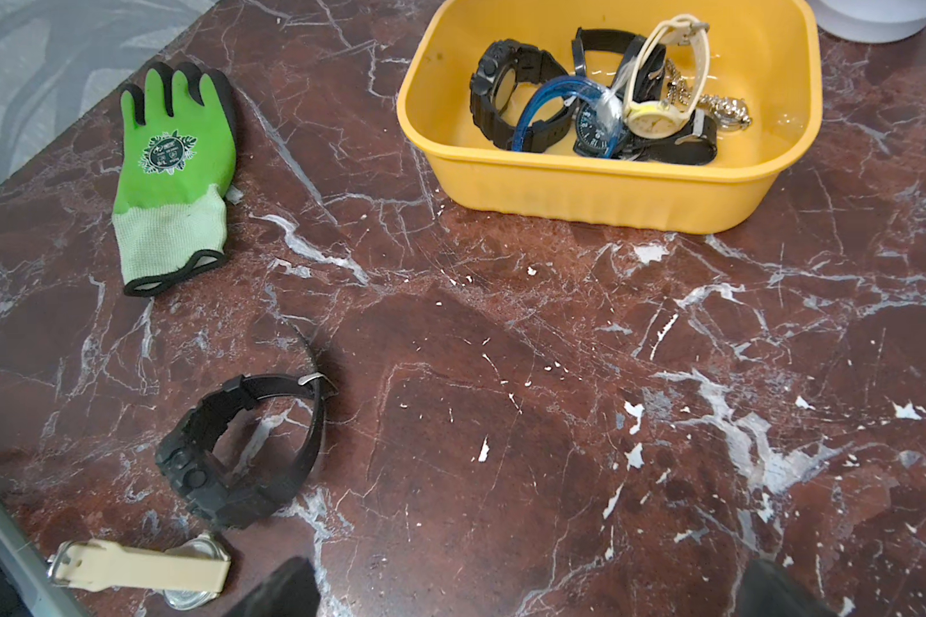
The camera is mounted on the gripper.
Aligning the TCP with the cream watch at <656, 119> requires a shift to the right.
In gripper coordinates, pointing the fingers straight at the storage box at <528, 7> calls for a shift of 0.1 centimetres left and 14.6 centimetres up.
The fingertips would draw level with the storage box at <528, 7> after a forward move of 32.9 centimetres.
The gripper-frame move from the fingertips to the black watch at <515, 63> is 1.0 centimetres left, 11.0 centimetres up and 30.2 centimetres forward.
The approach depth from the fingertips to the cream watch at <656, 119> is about 23.9 centimetres.
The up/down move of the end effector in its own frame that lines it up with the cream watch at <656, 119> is 7.8 centimetres up.
